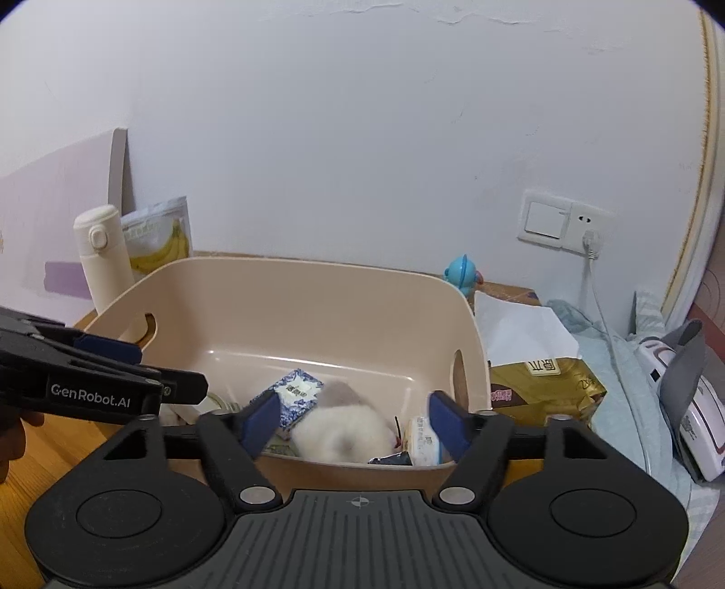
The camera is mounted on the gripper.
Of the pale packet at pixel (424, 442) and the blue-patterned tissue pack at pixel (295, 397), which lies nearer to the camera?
the pale packet
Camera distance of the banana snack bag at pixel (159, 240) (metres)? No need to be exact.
0.41 m
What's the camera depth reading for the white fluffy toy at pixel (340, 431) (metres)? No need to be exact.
0.24 m
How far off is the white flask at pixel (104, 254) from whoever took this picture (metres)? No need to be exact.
0.30 m
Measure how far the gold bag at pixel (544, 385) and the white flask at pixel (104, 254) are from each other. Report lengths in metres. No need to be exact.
0.47 m
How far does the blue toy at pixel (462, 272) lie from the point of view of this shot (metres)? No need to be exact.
0.47 m
